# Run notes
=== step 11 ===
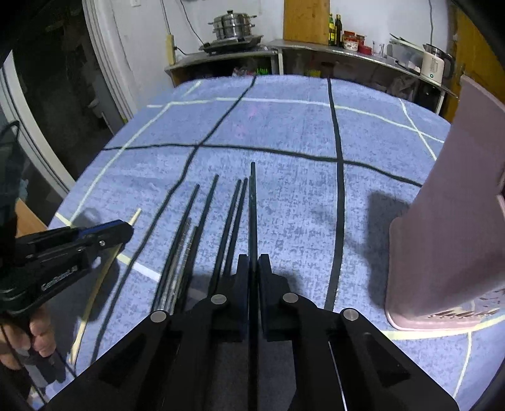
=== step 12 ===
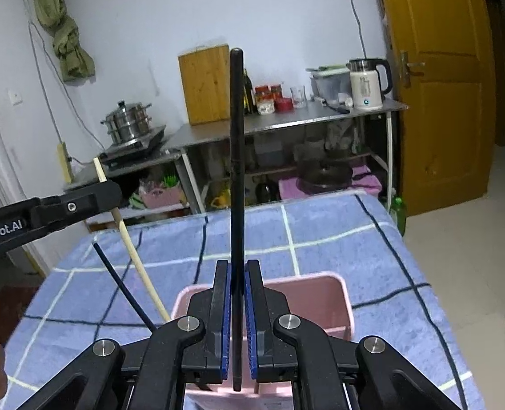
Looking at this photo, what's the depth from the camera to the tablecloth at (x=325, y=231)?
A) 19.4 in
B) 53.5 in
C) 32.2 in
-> A
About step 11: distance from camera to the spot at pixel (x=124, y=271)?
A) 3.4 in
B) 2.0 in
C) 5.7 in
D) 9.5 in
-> C
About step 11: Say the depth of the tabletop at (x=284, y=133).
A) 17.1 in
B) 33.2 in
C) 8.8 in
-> C
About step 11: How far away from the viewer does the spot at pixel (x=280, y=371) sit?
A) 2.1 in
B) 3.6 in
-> B
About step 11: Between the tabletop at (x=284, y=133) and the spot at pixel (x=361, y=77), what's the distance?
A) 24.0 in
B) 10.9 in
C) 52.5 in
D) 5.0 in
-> C
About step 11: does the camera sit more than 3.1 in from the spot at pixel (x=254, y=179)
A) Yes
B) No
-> A
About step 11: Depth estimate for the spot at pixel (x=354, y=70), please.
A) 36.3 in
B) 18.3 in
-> A
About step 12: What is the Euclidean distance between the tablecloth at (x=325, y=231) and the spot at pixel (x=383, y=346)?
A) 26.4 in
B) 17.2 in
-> B
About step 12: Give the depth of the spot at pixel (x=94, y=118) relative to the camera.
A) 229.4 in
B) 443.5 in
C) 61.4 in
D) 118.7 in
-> C
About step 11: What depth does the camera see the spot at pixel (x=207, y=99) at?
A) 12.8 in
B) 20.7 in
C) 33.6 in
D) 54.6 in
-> A
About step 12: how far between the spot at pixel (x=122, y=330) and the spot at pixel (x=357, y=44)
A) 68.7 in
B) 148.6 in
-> A
